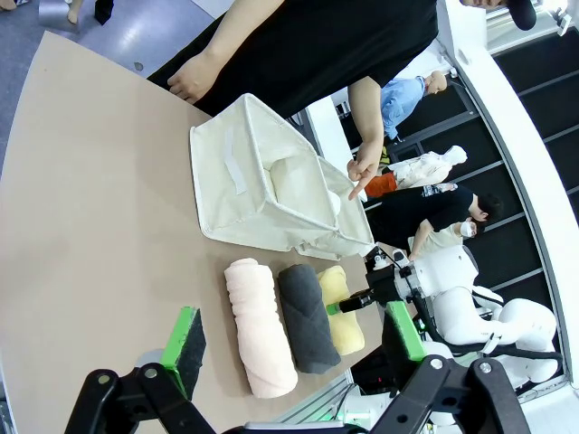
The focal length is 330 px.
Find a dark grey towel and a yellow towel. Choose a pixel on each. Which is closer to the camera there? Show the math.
Dark grey towel: pixel (314, 352), depth ≈ 55.9 cm
Yellow towel: pixel (345, 329), depth ≈ 72.3 cm
Compare the depths: 55.9 < 72.3
Closer to the camera: dark grey towel
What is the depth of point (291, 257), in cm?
73.5
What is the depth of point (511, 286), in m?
3.320
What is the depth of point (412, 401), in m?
0.080
